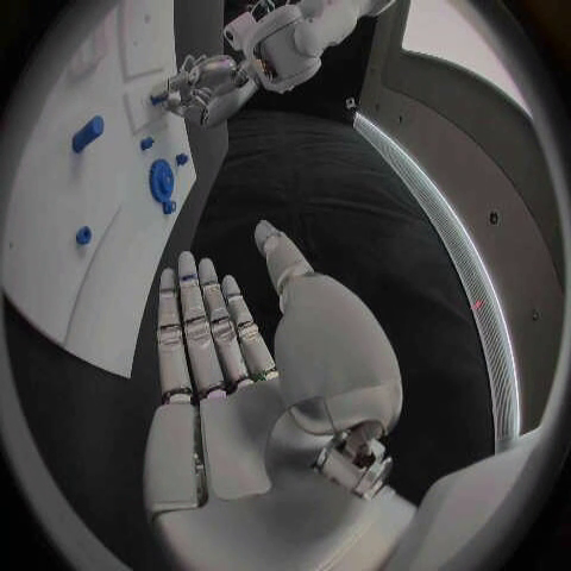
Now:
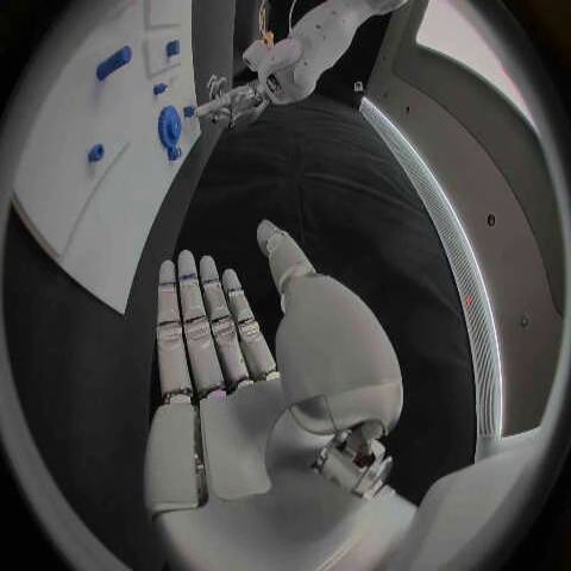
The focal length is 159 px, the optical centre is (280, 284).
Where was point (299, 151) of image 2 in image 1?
[297, 176]
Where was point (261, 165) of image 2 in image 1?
[260, 195]
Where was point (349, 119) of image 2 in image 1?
[344, 137]
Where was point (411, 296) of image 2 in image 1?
[419, 310]
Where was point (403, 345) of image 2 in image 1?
[415, 362]
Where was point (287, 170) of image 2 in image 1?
[286, 198]
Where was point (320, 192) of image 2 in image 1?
[321, 216]
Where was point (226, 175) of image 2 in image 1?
[226, 208]
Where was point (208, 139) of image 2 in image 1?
[206, 179]
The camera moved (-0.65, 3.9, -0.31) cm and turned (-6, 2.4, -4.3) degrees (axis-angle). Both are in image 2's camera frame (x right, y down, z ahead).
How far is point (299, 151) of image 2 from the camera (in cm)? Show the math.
Same point in image 1: (297, 176)
Lens distortion: too large to triangulate
Depth ≈ 97.0 cm
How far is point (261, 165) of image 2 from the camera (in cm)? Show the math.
Same point in image 1: (260, 195)
Lens distortion: too large to triangulate
Depth ≈ 87.2 cm
